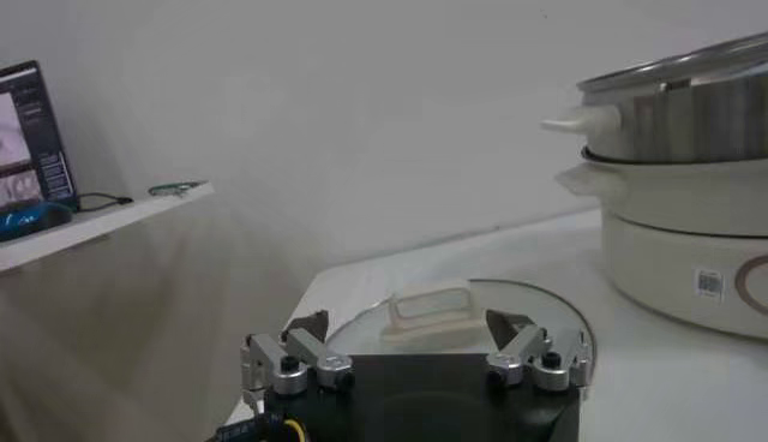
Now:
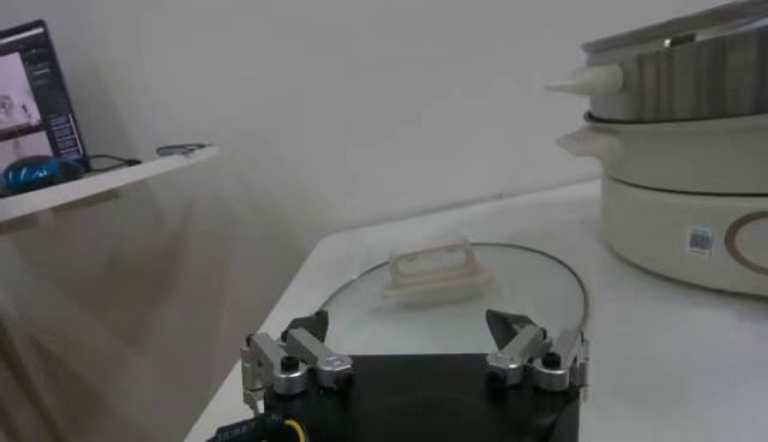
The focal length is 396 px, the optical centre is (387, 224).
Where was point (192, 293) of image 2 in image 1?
[184, 332]
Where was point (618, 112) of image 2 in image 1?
[617, 151]
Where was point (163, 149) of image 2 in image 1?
[156, 189]
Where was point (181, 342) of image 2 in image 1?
[172, 383]
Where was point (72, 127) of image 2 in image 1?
[63, 166]
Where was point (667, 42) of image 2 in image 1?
[664, 86]
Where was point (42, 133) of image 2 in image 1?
[32, 173]
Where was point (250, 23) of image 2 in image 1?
[244, 61]
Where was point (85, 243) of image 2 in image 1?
[73, 282]
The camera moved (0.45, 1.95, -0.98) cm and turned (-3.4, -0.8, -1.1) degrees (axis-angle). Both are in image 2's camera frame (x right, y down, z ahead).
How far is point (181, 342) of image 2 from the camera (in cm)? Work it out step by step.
Match in image 1: (172, 383)
Lens distortion: small
Without the rotation = (172, 383) rotated by (3.4, 0.8, 1.1) degrees = (181, 351)
Shift in y = 351 - 342 = 9 px, too small to triangulate
Depth ≈ 92.3 cm
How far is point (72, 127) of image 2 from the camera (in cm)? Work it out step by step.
Match in image 1: (63, 166)
Lens distortion: small
Without the rotation = (63, 166) rotated by (3.4, 0.8, 1.1) degrees = (70, 136)
Shift in y = 136 - 127 = 9 px, too small to triangulate
Depth ≈ 68.0 cm
